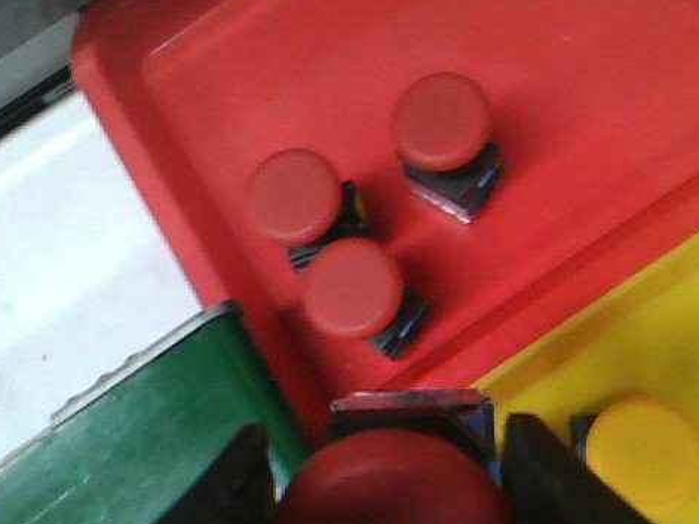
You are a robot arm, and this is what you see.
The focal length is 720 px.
I'd like to know the width of the red button seen at 442,113. (in centimeters) Probably around 3.5 cm.
Between the red button seen at 442,113 and the red plastic tray, which is at greater depth? It's the red plastic tray.
How far is the yellow button seen at 644,444 from me, looking through this camera? (in centimeters) Its depth is about 23.6 cm.
